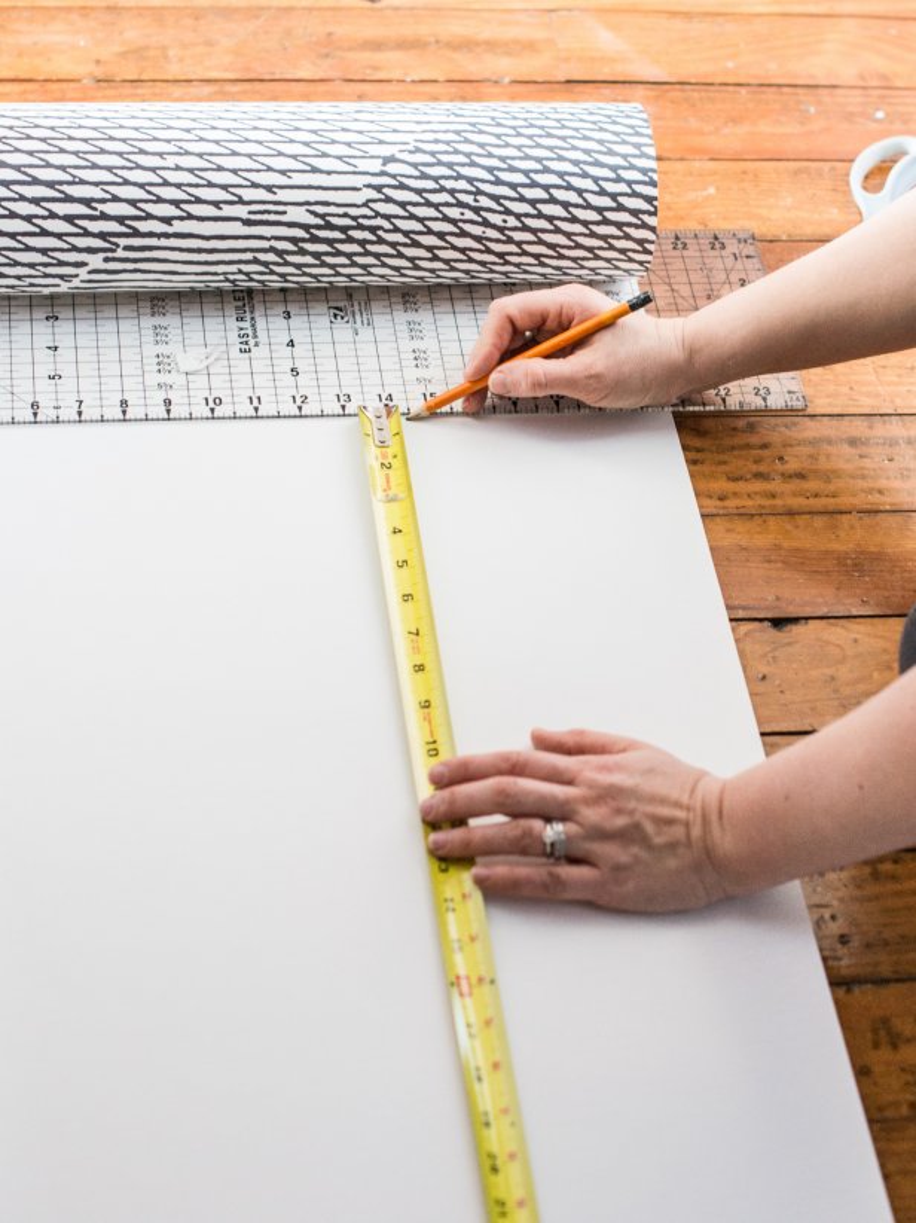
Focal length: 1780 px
Estimate depth: the pencil at pixel (536, 353). Measure in mm. No need to be exact.
=> Approximately 1014 millimetres.
Say which is nearer to the lens: pixel (912, 73) or pixel (543, 268).
=> Pixel (543, 268).
Depth of pixel (561, 305) from the viewer, in mm? No need to be exact.
=> Approximately 1019 millimetres.
Report the depth value at pixel (628, 374). Measure in mm. No need to be exact.
=> Approximately 1017 millimetres.
Pixel (561, 305) is how far from the pencil at pixel (536, 353), in mm? No need to be exact.
=> Approximately 32 millimetres.
